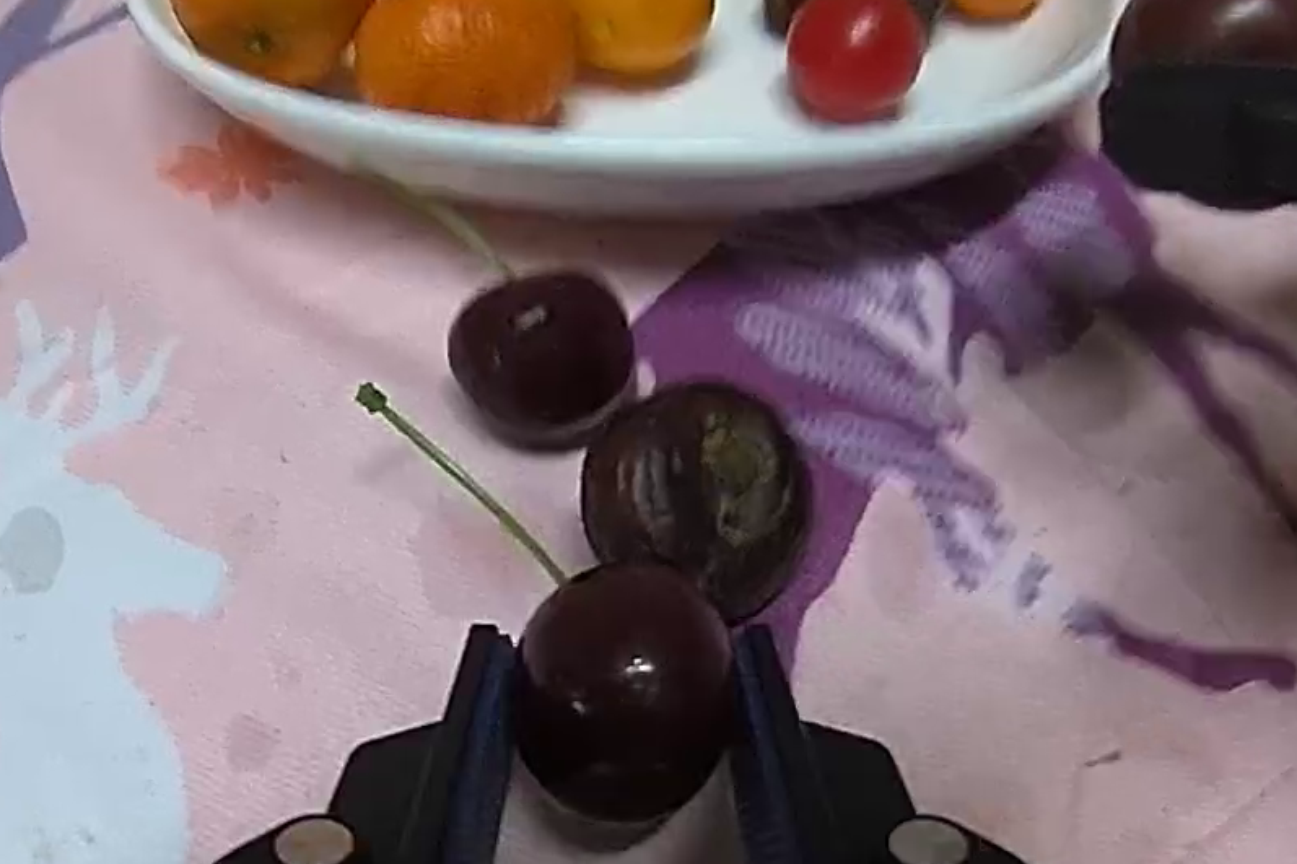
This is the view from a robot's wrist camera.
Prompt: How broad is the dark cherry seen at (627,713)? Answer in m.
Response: About 0.024 m

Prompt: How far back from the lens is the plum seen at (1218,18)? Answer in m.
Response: About 0.114 m

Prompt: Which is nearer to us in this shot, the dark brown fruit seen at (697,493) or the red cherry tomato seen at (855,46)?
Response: The dark brown fruit

